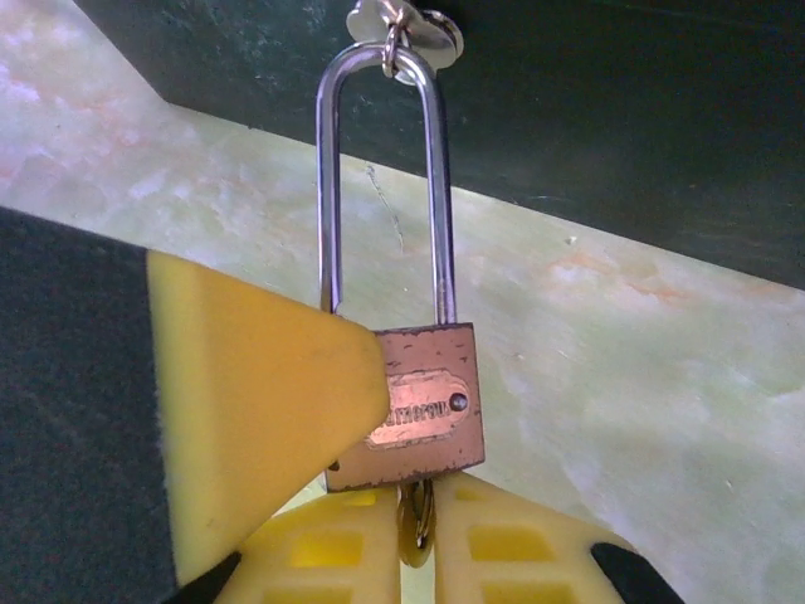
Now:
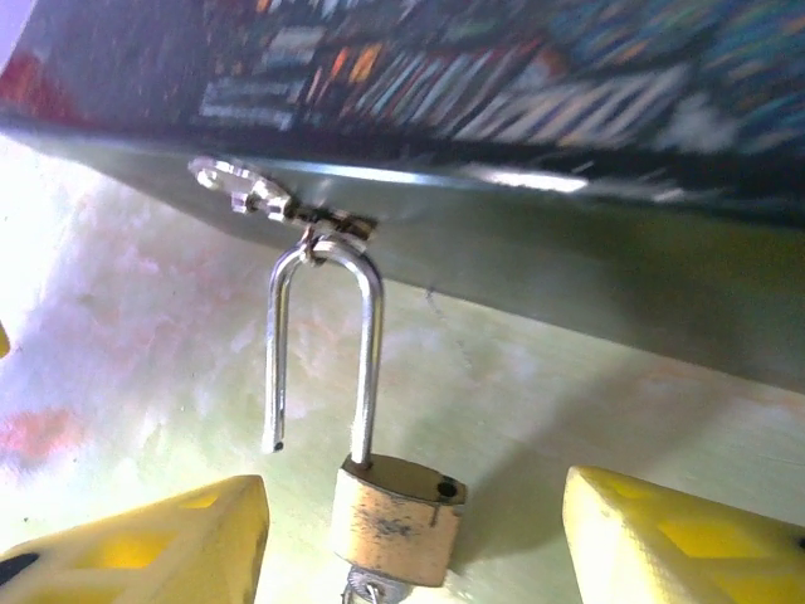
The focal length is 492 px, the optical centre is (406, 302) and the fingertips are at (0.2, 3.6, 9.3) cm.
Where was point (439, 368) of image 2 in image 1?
[373, 239]
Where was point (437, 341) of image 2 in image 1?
[373, 214]
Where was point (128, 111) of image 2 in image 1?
out of view
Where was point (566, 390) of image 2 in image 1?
[490, 270]
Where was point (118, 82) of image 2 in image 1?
out of view
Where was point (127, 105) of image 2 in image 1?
out of view
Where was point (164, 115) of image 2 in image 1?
out of view
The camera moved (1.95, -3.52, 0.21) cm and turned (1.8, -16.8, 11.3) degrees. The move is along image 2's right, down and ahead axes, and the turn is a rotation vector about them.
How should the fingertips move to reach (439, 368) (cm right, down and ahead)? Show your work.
In image 1: (373, 239)
Lens distortion: small
Corrected for the turn = (373, 239) rotated by (-1.8, 16.8, -11.3) degrees = (508, 247)
Shift in y = 247 - 368 = -121 px
Pixels from centre = 247 - 302 = -55 px
Depth = (focal length × move down - pixels from centre × move ahead) / shift = (492 × (-3.52) - (-55) × 0.21) / (-121) = (-1731.84 - (-11.55)) / (-121) = -1720.29 / (-121) = 14.2 cm
Right of the camera = (x - centre x) × depth / focal length = (439 - 406) × 14.2 / 492 = 1.0 cm
Down from the camera = (y - centre y) × depth / focal length = (368 - 302) × 14.2 / 492 = 1.9 cm
From the fingertips = (right, down, depth) - fingertips = (1.0, 1.9, 14.2) - (0.2, 3.6, 9.3) = (0.8, -1.7, 4.9) cm
Is that point where the fingertips would close? no
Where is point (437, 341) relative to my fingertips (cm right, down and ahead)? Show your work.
In image 1: (373, 214)
Lens distortion: small
Corrected for the turn = (373, 214) rotated by (-1.8, 16.8, -11.3) degrees = (502, 222)
Shift in y = 222 - 341 = -119 px
Pixels from centre = 222 - 302 = -80 px
Depth = (focal length × move down - pixels from centre × move ahead) / shift = (492 × (-3.52) - (-80) × 0.21) / (-119) = (-1731.84 - (-16.8)) / (-119) = -1715.04 / (-119) = 14.4 cm
Right of the camera = (x - centre x) × depth / focal length = (437 - 406) × 14.4 / 492 = 0.9 cm
Down from the camera = (y - centre y) × depth / focal length = (341 - 302) × 14.4 / 492 = 1.1 cm
From the fingertips = (right, down, depth) - fingertips = (0.9, 1.1, 14.4) - (0.2, 3.6, 9.3) = (0.7, -2.5, 5.1) cm
Is that point where the fingertips would close? no
